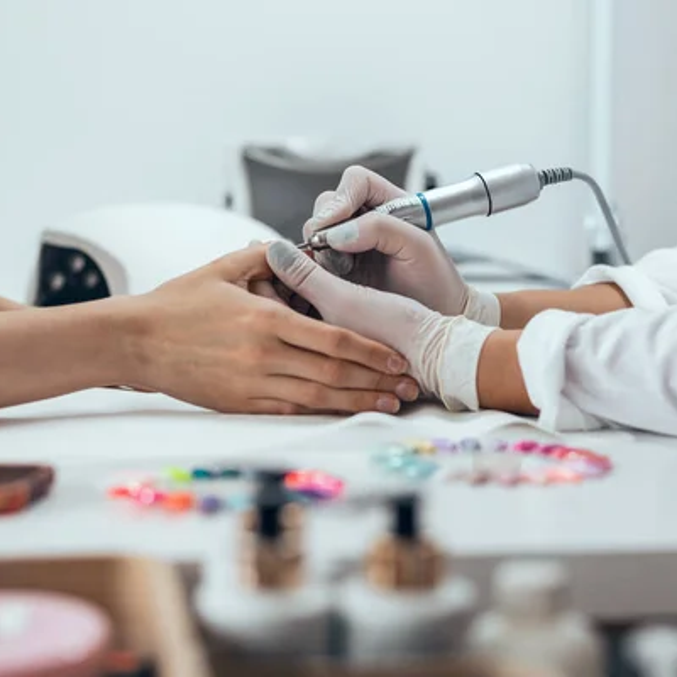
How wide does the hand have to open to take the nail polish bottle seen at (266,588)?
[A] 1 inch
[B] 2 inches
[C] 3 inches
[B] 2 inches
Compare the white latex glove seen at (393,325) with the gold bottle cap seen at (405,552): which one is closer to the camera?
[A] the white latex glove
[B] the gold bottle cap
[B] the gold bottle cap
Set the gripper width for the gold bottle cap seen at (405,552): how wide is it? Round it.
1 inch
Tell me the distance between the camera and the nail polish bottle seen at (266,588).
[A] 16 inches
[B] 31 inches
[B] 31 inches
